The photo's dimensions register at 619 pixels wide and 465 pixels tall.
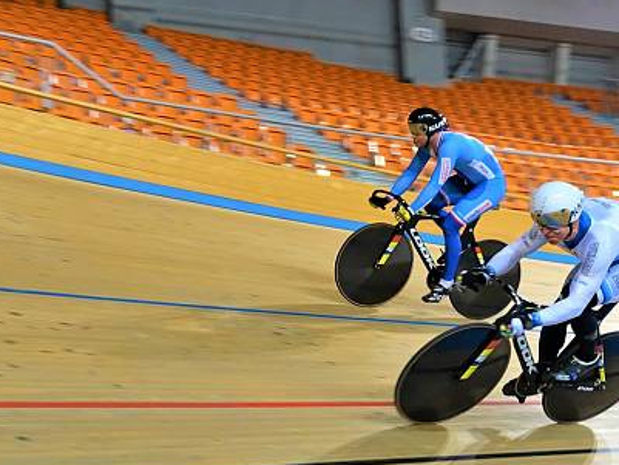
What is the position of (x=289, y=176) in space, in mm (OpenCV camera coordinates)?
(-186, -501, 6893)

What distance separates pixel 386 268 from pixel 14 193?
2317mm

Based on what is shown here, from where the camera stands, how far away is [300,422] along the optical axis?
2.68m

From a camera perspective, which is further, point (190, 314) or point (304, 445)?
point (190, 314)

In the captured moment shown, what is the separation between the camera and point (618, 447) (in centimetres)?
310

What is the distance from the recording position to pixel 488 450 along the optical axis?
280cm

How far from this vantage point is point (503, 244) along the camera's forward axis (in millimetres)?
4342

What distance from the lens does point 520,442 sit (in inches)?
116

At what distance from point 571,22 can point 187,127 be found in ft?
31.6

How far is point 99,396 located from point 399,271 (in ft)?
6.90

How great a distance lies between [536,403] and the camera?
3.44m

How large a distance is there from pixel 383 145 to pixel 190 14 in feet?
17.6

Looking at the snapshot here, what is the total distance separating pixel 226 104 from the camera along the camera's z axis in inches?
340

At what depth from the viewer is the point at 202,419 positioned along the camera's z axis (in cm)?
253

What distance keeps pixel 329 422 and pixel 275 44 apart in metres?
10.9

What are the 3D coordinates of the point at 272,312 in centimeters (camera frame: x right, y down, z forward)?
(-19, 40, 383)

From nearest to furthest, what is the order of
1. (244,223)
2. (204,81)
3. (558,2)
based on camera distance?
(244,223)
(204,81)
(558,2)

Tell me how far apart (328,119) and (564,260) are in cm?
368

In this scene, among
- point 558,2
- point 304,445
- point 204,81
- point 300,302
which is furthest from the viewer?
point 558,2

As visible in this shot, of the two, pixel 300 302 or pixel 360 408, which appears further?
pixel 300 302

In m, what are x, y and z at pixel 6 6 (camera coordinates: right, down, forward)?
(-4.06, -3.02, 9.97)

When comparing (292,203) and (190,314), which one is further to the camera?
(292,203)

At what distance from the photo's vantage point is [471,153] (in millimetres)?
3987
